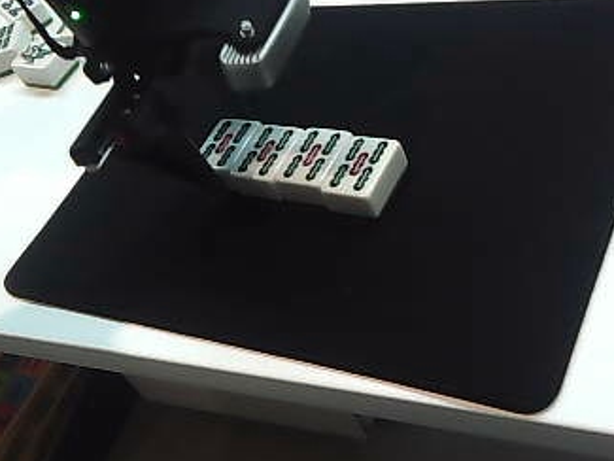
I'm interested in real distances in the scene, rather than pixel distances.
| est. distance the spot at (295,223) to the spot at (395,27) | 17.7 centimetres |
| d(the spot at (93,186), the spot at (320,437)) | 75.1 centimetres |
| nearer the camera, the spot at (320,437) or the spot at (320,308) | the spot at (320,308) |
| estimated depth of the spot at (40,108) | 69.8 centimetres |
| lens-to-spot at (395,27) distance | 59.4 centimetres |
| the spot at (295,223) depth estimate | 50.1 centimetres |
| more remote of the spot at (95,40) and the spot at (93,186) | the spot at (93,186) |
| true distance the spot at (95,40) to the spot at (320,308) | 18.3 centimetres |
